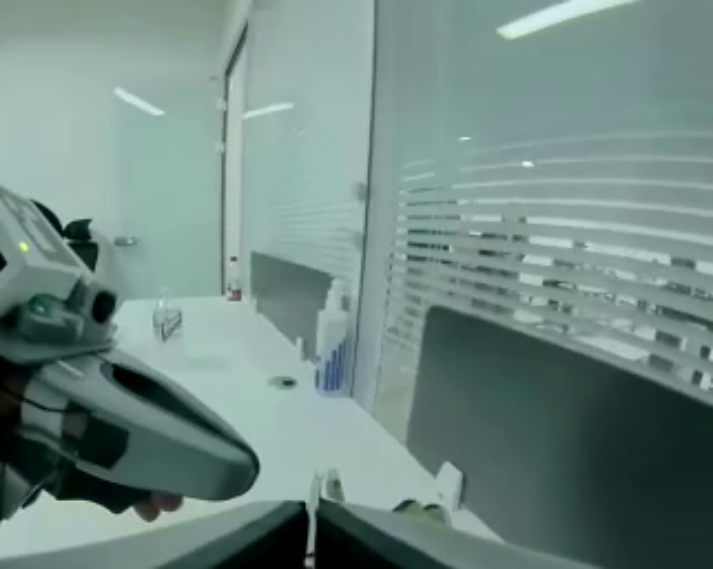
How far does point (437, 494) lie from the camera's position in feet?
1.309

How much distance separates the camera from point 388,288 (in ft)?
1.916

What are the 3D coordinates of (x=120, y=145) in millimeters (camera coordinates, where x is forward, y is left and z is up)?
(1913, 1575, 1014)

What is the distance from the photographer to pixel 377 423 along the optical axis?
1.911 feet

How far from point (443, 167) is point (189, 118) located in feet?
7.447

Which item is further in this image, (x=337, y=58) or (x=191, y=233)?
(x=191, y=233)

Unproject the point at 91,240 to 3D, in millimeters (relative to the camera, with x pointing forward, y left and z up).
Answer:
(1930, 1833, 367)

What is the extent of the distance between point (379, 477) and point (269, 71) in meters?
1.358

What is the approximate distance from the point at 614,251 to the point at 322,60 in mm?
782

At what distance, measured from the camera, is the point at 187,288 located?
227.2cm

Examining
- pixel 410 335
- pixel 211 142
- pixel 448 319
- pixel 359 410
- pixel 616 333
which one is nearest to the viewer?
pixel 616 333

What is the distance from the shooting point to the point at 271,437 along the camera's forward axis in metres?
0.505

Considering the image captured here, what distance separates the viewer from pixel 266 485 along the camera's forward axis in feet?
1.288

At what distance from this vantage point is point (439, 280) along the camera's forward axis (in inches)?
19.12

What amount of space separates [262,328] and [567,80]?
100.0 cm

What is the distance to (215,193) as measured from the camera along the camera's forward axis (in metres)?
2.237

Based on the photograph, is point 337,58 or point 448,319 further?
point 337,58

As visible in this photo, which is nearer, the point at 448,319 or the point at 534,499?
the point at 534,499

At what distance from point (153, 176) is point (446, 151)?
2264 mm

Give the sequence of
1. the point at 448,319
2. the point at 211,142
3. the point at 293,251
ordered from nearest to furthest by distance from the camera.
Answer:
the point at 448,319 → the point at 293,251 → the point at 211,142

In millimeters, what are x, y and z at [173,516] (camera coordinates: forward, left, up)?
(305, 216, -278)

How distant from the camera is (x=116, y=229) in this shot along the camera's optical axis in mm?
1998

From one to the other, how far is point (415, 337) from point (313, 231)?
42.7 cm
